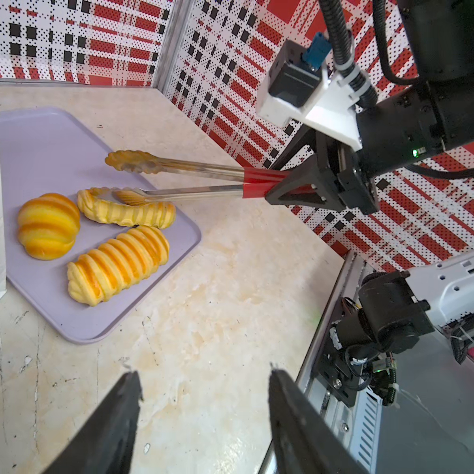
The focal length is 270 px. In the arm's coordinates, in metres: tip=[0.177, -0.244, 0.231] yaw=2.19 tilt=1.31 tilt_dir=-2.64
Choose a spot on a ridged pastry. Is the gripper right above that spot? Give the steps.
Ridged pastry: pixel (128, 257)
Where the gripper would land: below the image
Gap right in the image ~ -0.023 m
Gap up in the image ~ 0.195 m
Image right, in the arm's axes = (cos(yaw), sin(yaw)) = (cos(2.19), sin(2.19)) = (-0.580, 0.814)
Image up, in the arm's axes = (-sin(yaw), cos(yaw)) = (-0.814, -0.580)
Move = gap right * image right + gap up * image up = -0.023 * (-0.580, 0.814) + 0.195 * (-0.814, -0.580) = (-0.145, -0.132) m
Target = tip + move = (0.177, -0.244) + (-0.145, -0.132) = (0.032, -0.376) m
Length of the move = sqrt((-0.145)**2 + (-0.132)**2) = 0.196 m
Lined up (within 0.02 m)? 0.196 >= 0.02, so no
